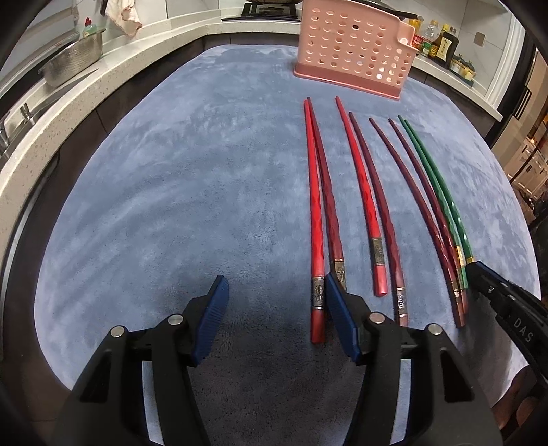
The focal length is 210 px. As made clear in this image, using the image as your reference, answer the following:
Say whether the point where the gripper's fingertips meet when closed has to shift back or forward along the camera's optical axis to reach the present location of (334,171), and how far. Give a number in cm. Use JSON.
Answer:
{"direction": "forward", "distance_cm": 3.7}

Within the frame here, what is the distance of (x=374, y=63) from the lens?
221 millimetres

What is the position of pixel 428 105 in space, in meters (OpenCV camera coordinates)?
(0.305, -0.233, 0.286)

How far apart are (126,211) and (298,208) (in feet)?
0.447

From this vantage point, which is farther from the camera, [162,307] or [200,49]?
[200,49]

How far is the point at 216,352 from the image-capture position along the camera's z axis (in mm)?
99

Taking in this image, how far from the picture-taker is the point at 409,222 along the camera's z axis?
5.79 inches

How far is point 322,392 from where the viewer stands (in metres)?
0.089

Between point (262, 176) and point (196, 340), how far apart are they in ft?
0.407

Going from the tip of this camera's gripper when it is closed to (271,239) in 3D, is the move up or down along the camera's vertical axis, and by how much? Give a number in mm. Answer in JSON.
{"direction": "up", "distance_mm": 24}

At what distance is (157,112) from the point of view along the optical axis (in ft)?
0.689

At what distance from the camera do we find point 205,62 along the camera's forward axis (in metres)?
0.304

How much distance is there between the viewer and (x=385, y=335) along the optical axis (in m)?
0.063

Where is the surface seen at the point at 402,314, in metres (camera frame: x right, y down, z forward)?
(0.083, 0.059, 0.109)

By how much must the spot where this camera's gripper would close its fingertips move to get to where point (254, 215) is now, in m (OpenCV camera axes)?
(-0.013, -0.040, 0.012)

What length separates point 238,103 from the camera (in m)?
0.215

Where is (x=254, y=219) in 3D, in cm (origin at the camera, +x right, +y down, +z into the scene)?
(-1.4, -0.2, 14.1)

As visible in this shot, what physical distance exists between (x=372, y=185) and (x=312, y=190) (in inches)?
2.22

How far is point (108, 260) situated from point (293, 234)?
0.456 ft

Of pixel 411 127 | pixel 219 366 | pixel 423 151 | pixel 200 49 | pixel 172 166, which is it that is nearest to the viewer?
pixel 219 366

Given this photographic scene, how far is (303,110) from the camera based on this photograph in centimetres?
21.2

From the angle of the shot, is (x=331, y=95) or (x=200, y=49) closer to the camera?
(x=331, y=95)

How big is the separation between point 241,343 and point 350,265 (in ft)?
0.271

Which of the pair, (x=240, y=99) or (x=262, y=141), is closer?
(x=262, y=141)

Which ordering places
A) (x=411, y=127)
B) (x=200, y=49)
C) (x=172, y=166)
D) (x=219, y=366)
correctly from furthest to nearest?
(x=200, y=49) → (x=411, y=127) → (x=172, y=166) → (x=219, y=366)

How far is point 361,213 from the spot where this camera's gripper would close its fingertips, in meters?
0.079

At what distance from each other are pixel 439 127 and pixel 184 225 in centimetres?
38.7
